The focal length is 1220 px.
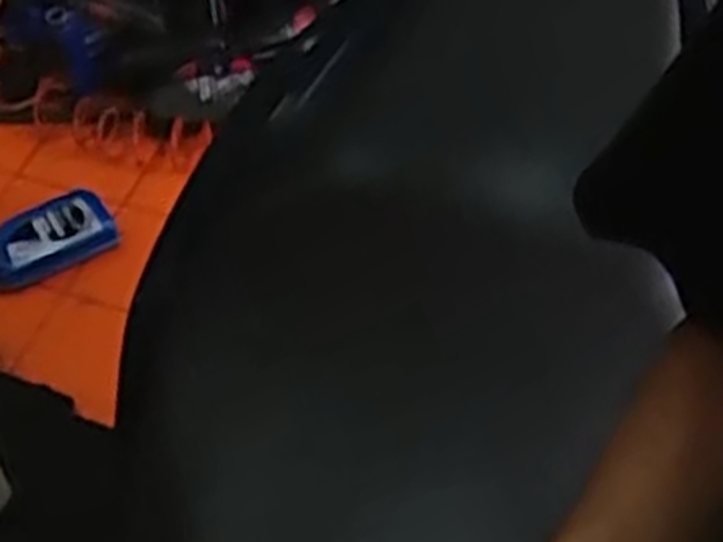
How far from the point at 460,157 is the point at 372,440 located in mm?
224

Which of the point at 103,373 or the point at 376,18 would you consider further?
the point at 103,373

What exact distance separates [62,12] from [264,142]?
4.065 feet

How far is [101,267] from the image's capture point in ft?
5.949

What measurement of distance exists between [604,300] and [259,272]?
268mm

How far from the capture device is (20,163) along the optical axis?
192.2 cm

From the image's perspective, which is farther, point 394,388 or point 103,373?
point 103,373

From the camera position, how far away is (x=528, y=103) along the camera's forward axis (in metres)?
0.903

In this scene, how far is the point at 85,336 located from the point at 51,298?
8.8cm

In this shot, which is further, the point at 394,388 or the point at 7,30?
the point at 7,30

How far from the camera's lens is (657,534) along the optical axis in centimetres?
44.9

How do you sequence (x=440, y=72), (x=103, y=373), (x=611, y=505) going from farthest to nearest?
(x=103, y=373)
(x=440, y=72)
(x=611, y=505)

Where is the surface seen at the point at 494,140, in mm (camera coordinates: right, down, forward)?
(98, -96, 903)

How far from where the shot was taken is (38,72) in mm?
1962

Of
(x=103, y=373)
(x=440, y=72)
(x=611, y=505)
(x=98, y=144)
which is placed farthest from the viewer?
(x=98, y=144)

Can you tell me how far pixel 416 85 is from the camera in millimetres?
881

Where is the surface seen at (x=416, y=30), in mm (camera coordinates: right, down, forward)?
(39, -173, 879)

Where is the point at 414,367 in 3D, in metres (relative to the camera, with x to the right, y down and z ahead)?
(0.040, 0.073, 0.927)

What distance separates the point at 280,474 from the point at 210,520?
6.3cm

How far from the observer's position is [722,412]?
482 millimetres

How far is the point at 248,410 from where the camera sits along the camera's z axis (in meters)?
0.917

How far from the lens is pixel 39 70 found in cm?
196.3

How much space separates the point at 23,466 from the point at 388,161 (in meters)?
0.945
